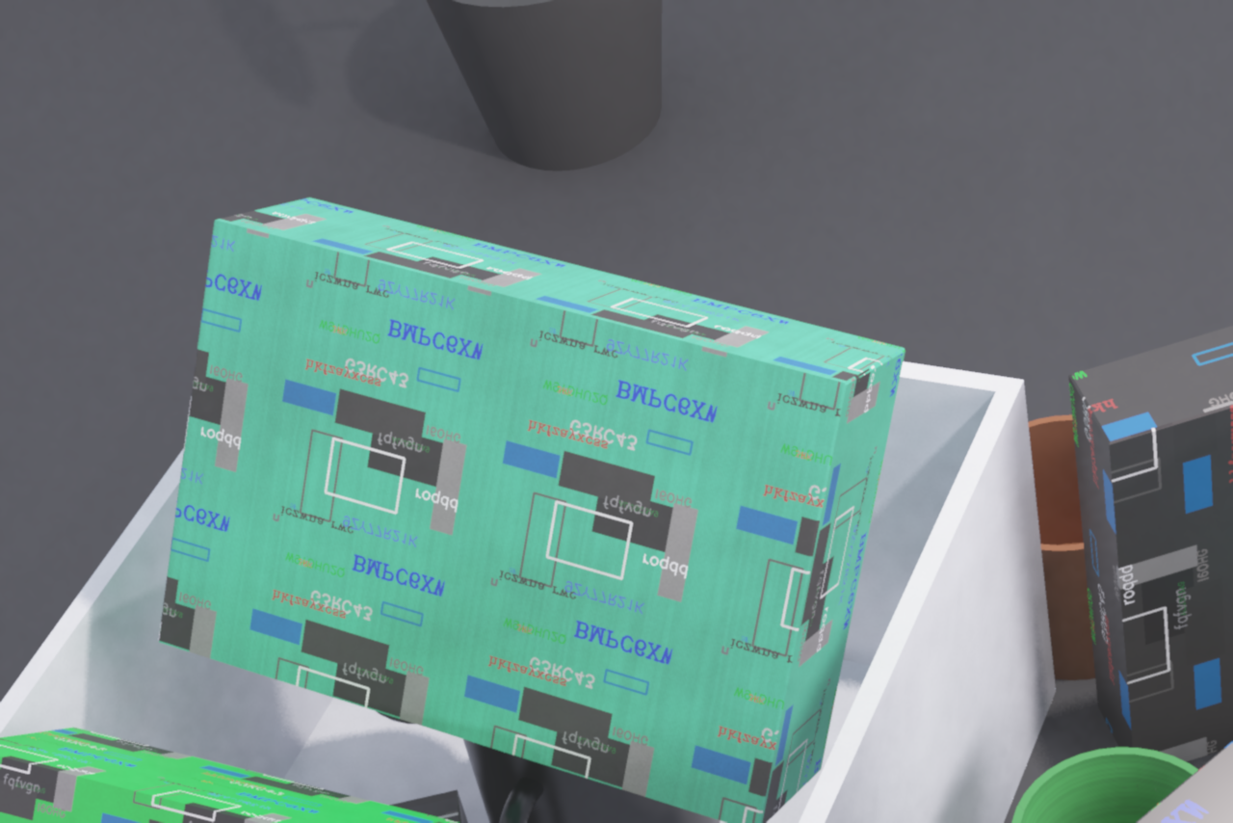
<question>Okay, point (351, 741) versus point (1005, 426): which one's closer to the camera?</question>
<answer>Point (1005, 426)</answer>
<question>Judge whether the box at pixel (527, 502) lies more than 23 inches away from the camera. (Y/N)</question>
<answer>Y</answer>
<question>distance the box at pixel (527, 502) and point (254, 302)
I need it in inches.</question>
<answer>4.6 inches</answer>
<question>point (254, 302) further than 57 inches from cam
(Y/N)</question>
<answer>N</answer>
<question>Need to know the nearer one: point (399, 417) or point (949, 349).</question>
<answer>Point (399, 417)</answer>
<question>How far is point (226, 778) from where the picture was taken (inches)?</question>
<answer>36.2 inches</answer>
